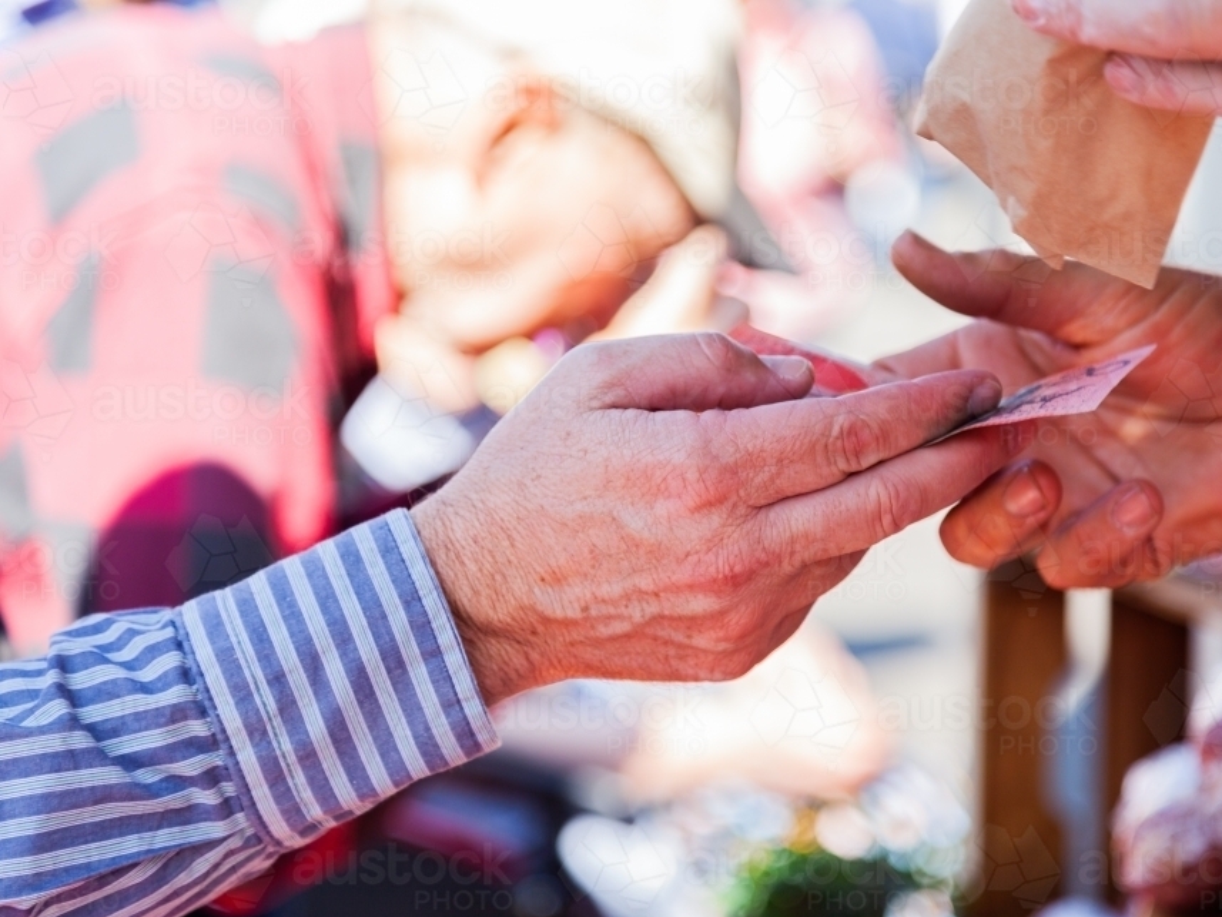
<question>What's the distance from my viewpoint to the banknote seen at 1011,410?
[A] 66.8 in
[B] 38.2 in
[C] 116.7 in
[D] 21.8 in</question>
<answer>D</answer>
